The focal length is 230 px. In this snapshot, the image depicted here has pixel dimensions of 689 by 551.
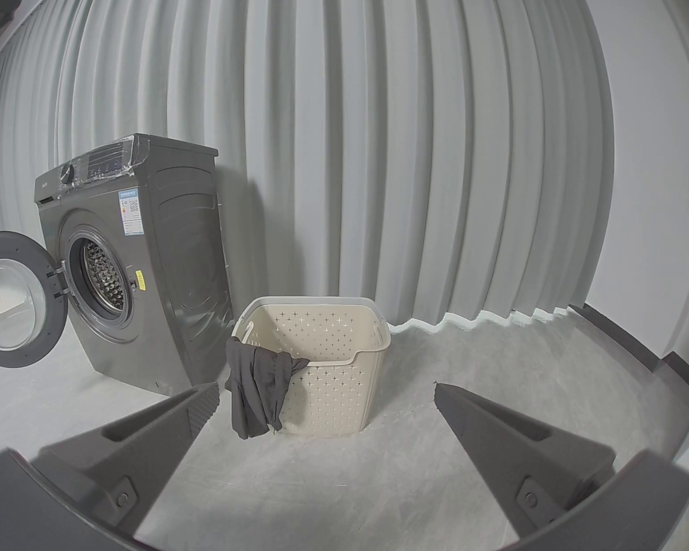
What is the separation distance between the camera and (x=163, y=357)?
1.871 feet

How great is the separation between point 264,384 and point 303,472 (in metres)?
0.31

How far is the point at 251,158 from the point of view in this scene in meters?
0.88

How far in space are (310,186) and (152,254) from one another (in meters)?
0.67

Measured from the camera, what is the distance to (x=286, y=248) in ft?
3.44

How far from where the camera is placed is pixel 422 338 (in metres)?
1.11

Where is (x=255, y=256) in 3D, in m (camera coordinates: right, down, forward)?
(-0.420, -0.091, 1.050)

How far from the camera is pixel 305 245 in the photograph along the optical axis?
1054 millimetres

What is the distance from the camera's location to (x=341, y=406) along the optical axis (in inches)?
22.53

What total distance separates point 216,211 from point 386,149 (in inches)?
29.10

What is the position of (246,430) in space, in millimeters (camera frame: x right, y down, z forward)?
(-229, 377, 465)

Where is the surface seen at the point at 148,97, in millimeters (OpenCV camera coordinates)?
(-902, -845, 672)

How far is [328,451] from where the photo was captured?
1.901ft

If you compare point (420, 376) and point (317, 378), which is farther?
point (420, 376)

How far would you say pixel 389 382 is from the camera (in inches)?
33.34

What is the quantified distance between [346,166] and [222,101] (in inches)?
24.05

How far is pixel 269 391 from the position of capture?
47.6 cm

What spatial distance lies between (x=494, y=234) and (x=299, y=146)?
3.275 feet

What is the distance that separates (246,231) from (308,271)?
35.3cm

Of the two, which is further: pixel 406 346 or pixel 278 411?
pixel 406 346

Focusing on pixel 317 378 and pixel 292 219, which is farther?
pixel 292 219
